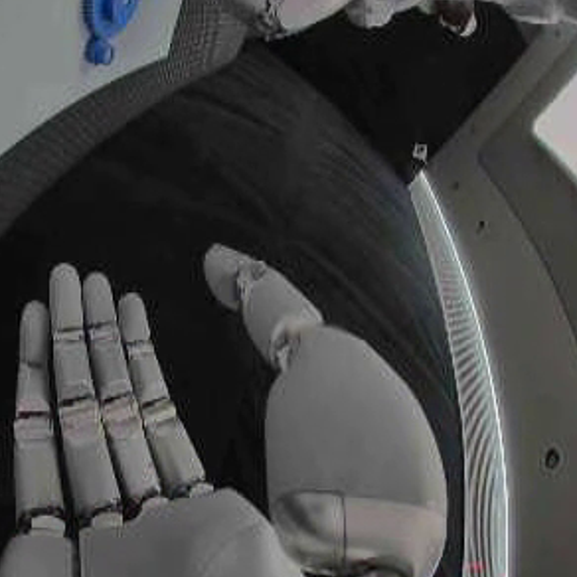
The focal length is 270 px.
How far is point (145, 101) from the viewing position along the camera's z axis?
332 millimetres

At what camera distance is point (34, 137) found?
0.470 ft

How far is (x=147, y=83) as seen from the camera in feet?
1.007

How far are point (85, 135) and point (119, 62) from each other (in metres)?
0.077

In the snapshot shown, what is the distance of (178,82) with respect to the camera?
41.4 cm

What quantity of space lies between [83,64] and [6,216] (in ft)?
0.430

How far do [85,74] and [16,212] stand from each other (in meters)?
0.124

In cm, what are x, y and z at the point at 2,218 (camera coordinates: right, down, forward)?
(-23.9, -6.3, 13.8)

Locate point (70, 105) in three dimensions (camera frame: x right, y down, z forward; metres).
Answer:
(-0.189, -0.150, 0.172)

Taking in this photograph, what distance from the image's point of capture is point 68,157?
0.208 meters

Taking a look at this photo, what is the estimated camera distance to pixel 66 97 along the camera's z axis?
0.157m

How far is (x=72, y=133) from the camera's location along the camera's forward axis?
19.7 centimetres

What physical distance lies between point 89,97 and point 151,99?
17.1cm

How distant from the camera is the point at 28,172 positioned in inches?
6.02

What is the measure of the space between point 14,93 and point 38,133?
5.5cm

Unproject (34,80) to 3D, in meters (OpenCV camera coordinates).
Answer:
(-0.166, -0.134, 0.112)

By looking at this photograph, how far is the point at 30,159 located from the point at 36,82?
0.211ft

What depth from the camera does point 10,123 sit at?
106mm
